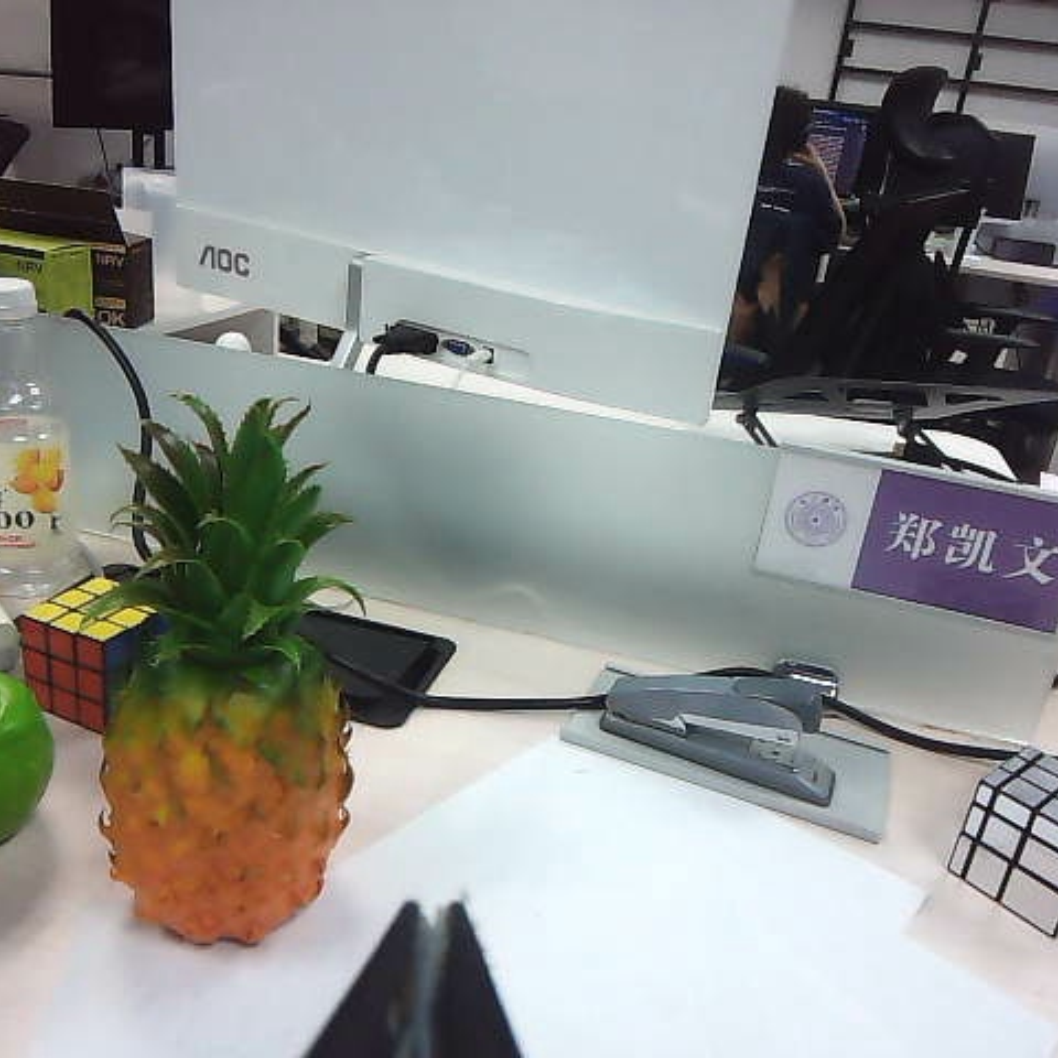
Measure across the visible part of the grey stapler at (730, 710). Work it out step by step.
Real size ≈ 5.4 cm
Endpoints: (712, 767), (742, 677)
Size in the image = sqrt((742 - 712)^2 + (767 - 677)^2) = 95 px
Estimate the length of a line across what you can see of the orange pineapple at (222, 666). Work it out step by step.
Real size ≈ 20.6 cm
Endpoints: (222, 426), (222, 937)
Size in the image = 937 - 426 = 511 px
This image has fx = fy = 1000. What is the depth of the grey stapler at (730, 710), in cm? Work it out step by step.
Depth = focal length * real size / size in the image = 1000 * 5.4 / 95 = 56.8 cm
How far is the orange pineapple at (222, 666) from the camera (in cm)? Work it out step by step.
Depth = focal length * real size / size in the image = 1000 * 20.6 / 511 = 40.3 cm
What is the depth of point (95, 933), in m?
0.418
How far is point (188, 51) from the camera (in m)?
0.849
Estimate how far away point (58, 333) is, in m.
0.702
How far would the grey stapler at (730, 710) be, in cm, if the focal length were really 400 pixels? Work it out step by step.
Depth = focal length * real size / size in the image = 400 * 5.4 / 95 = 22.7 cm
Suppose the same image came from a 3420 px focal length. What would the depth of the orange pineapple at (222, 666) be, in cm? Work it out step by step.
Depth = focal length * real size / size in the image = 3420 * 20.6 / 511 = 137.9 cm
